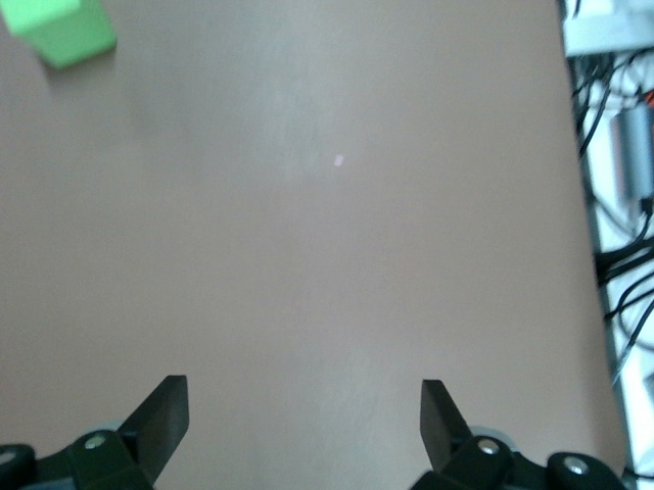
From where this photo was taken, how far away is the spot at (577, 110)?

42.6 centimetres

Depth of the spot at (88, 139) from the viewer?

37.6 centimetres

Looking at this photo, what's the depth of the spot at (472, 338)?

41.1 centimetres

